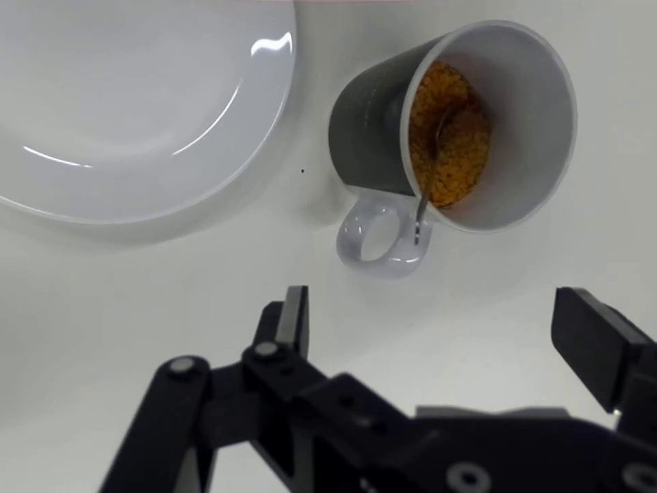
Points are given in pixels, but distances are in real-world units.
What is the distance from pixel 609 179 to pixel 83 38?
35.4cm

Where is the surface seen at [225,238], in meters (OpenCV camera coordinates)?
(-0.059, -0.005, 0.269)

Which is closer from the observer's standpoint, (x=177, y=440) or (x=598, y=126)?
(x=177, y=440)

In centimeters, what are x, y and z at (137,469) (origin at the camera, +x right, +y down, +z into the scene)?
(-3.2, 3.7, 7.9)

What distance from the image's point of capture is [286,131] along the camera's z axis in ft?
0.881

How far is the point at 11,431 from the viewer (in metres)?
0.255

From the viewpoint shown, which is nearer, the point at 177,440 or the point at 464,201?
the point at 177,440

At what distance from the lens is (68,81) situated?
230 millimetres

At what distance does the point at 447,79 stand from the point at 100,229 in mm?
200

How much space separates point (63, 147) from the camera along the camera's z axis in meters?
0.234

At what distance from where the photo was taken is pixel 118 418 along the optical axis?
10.64 inches

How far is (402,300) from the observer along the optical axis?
31.2 cm

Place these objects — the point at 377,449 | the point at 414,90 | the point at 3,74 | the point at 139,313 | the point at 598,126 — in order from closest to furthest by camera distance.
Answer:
the point at 377,449 < the point at 414,90 < the point at 3,74 < the point at 139,313 < the point at 598,126

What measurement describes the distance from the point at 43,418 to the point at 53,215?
114 mm

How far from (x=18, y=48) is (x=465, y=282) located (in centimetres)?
28.7

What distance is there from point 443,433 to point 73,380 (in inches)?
9.52

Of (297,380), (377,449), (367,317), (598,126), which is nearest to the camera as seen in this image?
(377,449)

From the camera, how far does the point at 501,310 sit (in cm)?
34.0

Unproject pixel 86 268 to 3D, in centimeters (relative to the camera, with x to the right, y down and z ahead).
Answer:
(-12.8, 1.2, 25.0)

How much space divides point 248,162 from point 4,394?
0.579 ft

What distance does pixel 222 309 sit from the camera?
0.277 meters

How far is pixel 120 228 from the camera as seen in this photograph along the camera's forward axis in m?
0.251

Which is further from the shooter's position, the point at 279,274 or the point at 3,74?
the point at 279,274
